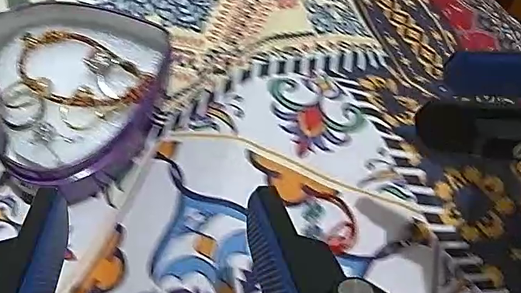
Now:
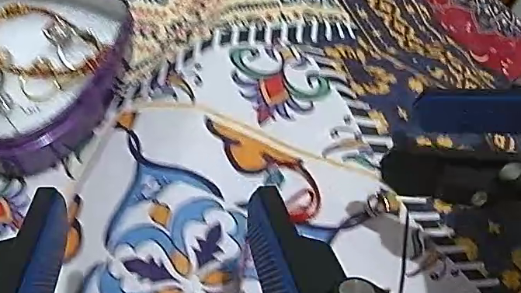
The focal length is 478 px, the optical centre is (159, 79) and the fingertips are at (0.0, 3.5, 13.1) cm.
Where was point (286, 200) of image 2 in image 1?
[325, 229]
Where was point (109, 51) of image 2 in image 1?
[150, 81]
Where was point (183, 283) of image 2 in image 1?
out of view
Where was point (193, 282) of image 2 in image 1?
out of view
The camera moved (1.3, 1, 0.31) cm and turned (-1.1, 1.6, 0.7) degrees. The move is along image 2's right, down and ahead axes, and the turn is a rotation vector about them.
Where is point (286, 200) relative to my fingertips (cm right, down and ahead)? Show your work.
In image 1: (325, 229)
Lens distortion: too large to triangulate
Estimated depth ~ 17.9 cm
Right of the camera ~ 5.0 cm
Down from the camera ~ 4.7 cm
Offset = (right, down, depth) - fingertips = (5.0, 4.7, 17.9) - (0.0, 3.5, 13.1) = (5.0, 1.2, 4.8) cm
Would closing now pinch that exact spot? no
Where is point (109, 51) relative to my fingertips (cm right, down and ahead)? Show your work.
In image 1: (150, 81)
Lens distortion: small
With the camera's turn undone = (150, 81) rotated by (1.1, -1.6, -0.7) degrees = (137, 72)
Disparity in x = 137 - 109 = 28 px
Pixels from centre = 137 - 159 = -22 px
Depth = (focal length * move right - pixels from centre * move ahead) / disparity = (478 * 1.3 - (-22) * 0.31) / 28 = (621.4 - (-6.82)) / 28 = 628.22 / 28 = 22.4 cm
Right of the camera = (x - centre x) * depth / focal length = (109 - 159) * 22.4 / 478 = -2.3 cm
Down from the camera = (y - centre y) * depth / focal length = (51 - 79) * 22.4 / 478 = -1.3 cm
Offset = (right, down, depth) - fingertips = (-2.3, -1.3, 22.4) - (0.0, 3.5, 13.1) = (-2.3, -4.8, 9.3) cm
Would closing now pinch that exact spot? no
